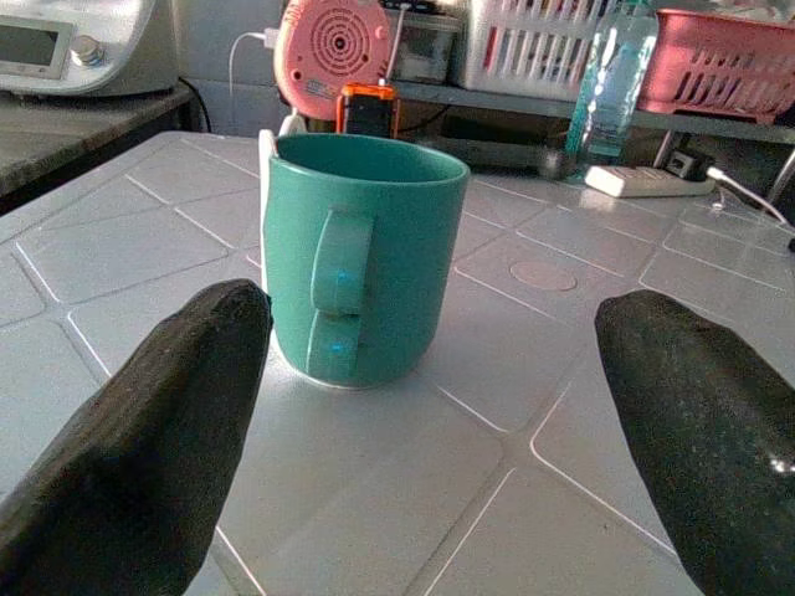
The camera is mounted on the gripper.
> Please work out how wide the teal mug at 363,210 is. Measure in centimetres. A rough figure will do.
7
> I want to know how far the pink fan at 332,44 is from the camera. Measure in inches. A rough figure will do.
23
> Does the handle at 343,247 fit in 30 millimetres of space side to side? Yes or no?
yes
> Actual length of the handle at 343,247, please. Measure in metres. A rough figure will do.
0.06
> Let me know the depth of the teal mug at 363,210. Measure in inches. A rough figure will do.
7
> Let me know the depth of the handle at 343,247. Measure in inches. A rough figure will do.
6
